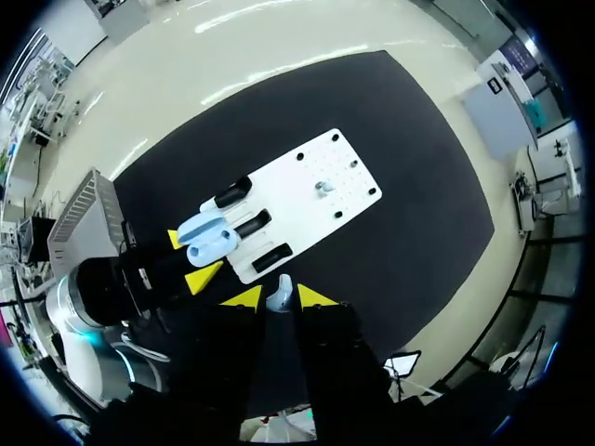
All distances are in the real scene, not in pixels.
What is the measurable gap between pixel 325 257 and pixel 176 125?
40.1 cm

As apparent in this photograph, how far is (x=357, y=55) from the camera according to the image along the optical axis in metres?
0.388

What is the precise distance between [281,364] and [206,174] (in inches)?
15.04

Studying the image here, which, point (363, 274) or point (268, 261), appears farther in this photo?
point (363, 274)

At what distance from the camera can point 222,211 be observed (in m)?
0.320

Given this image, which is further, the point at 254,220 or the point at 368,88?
the point at 368,88

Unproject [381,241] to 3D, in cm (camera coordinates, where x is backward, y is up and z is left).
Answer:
(-32.8, -4.4, -17.3)

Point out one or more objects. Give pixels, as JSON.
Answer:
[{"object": "small pale earbud", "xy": [280, 295]}]

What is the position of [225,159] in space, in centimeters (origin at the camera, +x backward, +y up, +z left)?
(-33.6, 10.5, 11.1)

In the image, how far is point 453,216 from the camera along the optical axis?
341mm

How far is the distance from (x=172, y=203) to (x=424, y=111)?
0.638 m

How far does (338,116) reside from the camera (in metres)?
0.355

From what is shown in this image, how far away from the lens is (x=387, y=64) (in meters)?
0.389

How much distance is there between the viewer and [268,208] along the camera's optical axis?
0.324 meters

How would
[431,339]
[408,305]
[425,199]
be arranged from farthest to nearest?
[431,339] > [425,199] > [408,305]

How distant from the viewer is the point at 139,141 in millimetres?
333

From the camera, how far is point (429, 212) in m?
0.339

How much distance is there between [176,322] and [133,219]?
0.224 metres
